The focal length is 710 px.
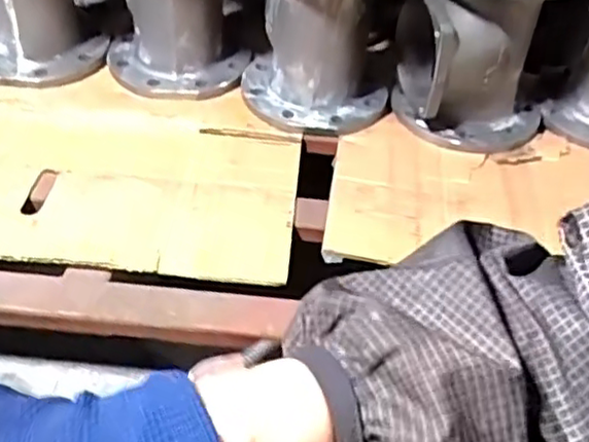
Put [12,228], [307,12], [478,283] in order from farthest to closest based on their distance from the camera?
1. [307,12]
2. [12,228]
3. [478,283]

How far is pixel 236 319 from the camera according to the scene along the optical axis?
758 millimetres

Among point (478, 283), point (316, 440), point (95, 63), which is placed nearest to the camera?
point (316, 440)

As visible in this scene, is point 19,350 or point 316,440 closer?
point 316,440

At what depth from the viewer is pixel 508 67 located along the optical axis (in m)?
0.914

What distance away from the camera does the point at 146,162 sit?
925 millimetres

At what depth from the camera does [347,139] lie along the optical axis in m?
1.002

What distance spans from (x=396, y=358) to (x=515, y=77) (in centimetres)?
80.0

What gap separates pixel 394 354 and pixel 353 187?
2.241 feet

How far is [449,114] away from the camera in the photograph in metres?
0.998

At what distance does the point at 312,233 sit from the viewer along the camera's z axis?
887mm

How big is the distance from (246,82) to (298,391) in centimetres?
88.8

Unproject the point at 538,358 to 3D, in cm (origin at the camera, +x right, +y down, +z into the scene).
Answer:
(9.0, 5.1, 26.4)

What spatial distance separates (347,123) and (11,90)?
485mm

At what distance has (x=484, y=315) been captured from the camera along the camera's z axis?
25.4cm

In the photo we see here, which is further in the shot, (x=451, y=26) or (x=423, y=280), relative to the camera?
(x=451, y=26)

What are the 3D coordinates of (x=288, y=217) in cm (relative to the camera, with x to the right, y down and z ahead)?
(-0.7, -0.5, 86.6)

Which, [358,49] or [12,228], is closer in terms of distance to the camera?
[12,228]

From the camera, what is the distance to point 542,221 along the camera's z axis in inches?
34.65

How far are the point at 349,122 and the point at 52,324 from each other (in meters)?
0.503

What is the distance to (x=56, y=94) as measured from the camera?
1010 millimetres

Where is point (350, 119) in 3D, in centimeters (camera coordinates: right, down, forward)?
(8.3, -15.0, 103.7)

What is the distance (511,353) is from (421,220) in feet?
2.019
